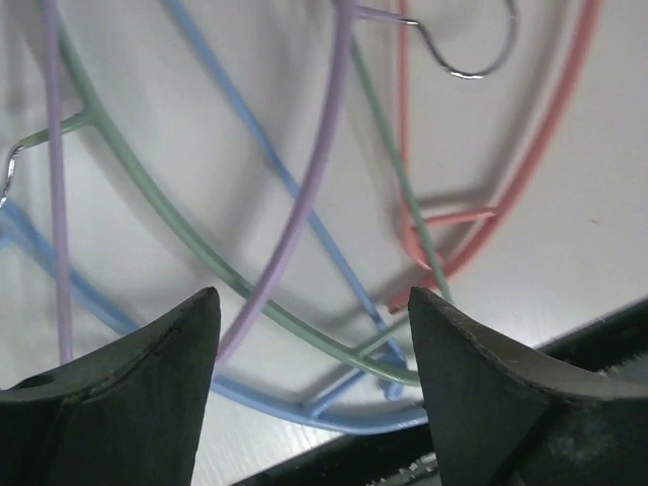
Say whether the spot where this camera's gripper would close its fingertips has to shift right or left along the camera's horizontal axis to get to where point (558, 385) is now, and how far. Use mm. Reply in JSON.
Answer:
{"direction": "right", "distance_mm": 40}

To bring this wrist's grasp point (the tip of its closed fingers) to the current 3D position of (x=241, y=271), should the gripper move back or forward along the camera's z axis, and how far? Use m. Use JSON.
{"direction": "forward", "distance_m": 0.066}

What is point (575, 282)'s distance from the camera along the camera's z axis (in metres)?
0.278

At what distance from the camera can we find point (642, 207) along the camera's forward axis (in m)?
0.280

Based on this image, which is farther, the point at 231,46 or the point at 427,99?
the point at 427,99

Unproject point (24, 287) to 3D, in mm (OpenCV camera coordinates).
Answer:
(-132, 19, 189)

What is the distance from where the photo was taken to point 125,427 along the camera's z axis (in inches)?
2.96

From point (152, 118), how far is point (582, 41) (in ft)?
0.750

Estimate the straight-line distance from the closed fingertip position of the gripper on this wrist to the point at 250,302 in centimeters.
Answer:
7.1

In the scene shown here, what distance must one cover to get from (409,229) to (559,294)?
11.9 cm

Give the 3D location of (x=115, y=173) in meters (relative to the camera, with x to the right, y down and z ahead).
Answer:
(-0.092, -0.031, 0.190)

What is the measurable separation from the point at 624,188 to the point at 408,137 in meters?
0.154

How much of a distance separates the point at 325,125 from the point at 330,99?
1.2cm

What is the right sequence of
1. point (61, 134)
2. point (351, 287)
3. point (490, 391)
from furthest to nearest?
1. point (351, 287)
2. point (61, 134)
3. point (490, 391)

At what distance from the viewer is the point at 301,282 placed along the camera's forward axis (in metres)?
0.225

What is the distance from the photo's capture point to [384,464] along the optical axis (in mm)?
265

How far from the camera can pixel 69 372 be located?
79 mm

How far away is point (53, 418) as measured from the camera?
0.055 m

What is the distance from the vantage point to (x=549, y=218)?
26.1cm

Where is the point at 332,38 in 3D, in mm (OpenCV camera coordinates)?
(4, -96, 204)

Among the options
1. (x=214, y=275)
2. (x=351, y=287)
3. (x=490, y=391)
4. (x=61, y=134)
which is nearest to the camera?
(x=490, y=391)

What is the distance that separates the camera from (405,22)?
21.0 cm

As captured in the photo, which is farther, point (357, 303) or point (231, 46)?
point (357, 303)

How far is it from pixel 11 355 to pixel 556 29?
0.317 m

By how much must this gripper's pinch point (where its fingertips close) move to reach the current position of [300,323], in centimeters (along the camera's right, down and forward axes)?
(-0.9, 2.4, 7.8)

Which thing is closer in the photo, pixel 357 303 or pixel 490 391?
pixel 490 391

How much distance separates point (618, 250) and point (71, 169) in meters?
0.317
